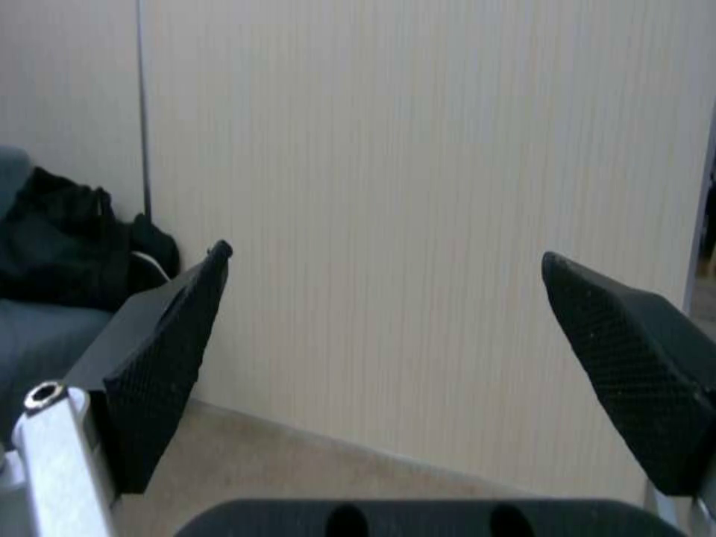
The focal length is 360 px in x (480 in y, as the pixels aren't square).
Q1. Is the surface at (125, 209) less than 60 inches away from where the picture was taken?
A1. yes

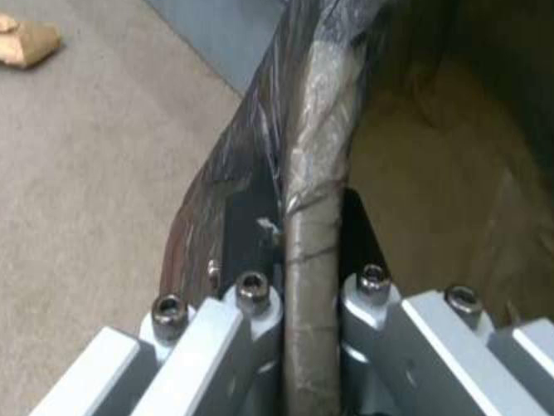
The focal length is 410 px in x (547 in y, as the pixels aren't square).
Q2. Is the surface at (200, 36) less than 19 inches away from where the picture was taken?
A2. no

